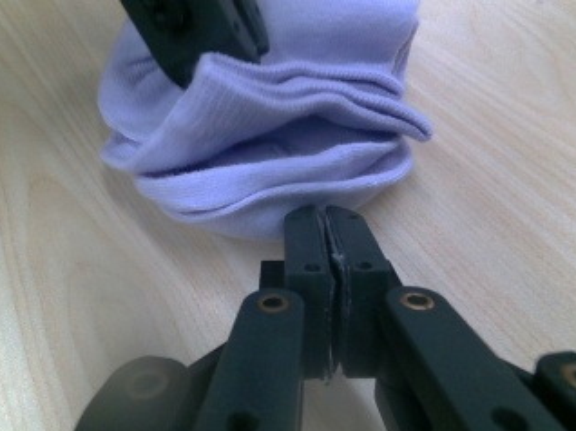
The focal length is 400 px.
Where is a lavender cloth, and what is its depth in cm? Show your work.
Position in the image: (274, 140)
Edges: (110, 125), (417, 113)
Size in the image = √((417 - 110)² + (125 - 113)²) = 307 px
Physical size ≈ 7.9 cm
Depth = focal length · physical size / size in the image = 400 · 7.9 / 307 = 10.3 cm
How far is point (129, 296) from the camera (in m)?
0.111
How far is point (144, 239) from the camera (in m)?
0.119
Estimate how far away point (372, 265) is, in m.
0.073
